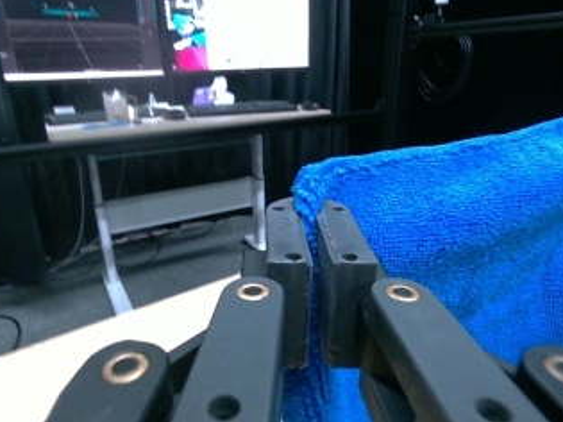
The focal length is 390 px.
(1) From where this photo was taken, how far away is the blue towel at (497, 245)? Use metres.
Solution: 0.16 m
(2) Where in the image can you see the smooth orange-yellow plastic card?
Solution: This image doesn't seem to have a smooth orange-yellow plastic card in it.
